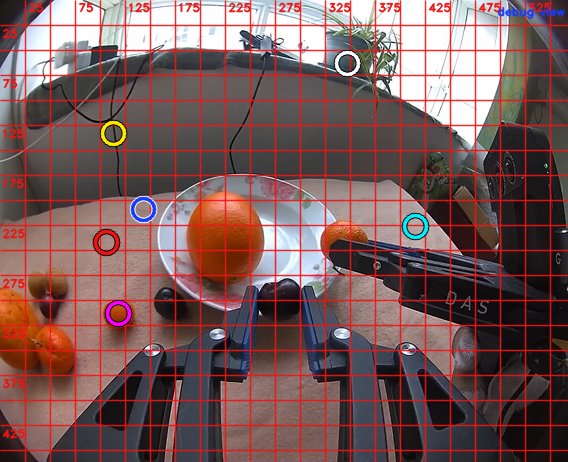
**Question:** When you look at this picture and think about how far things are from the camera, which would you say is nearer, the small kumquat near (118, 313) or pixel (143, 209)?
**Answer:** small kumquat near (118, 313)

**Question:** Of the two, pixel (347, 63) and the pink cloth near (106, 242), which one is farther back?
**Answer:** pixel (347, 63)

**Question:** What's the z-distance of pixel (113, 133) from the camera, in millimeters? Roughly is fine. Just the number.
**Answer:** 267

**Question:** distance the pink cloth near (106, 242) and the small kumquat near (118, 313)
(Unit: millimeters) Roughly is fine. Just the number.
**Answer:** 101

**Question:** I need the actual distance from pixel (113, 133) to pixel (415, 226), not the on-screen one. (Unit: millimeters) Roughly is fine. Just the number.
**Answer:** 548

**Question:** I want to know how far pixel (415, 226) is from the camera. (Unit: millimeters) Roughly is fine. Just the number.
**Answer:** 318

